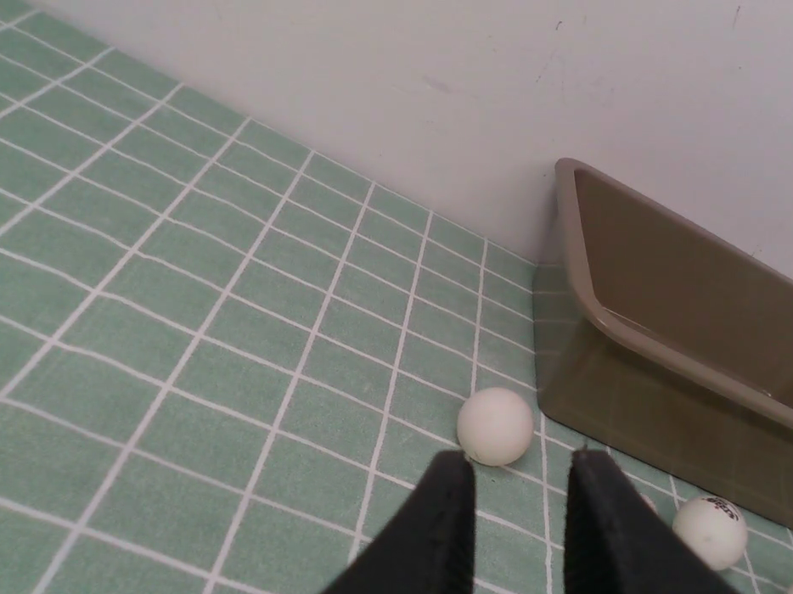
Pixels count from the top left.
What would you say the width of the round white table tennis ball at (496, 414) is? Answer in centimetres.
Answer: About 3.9 cm.
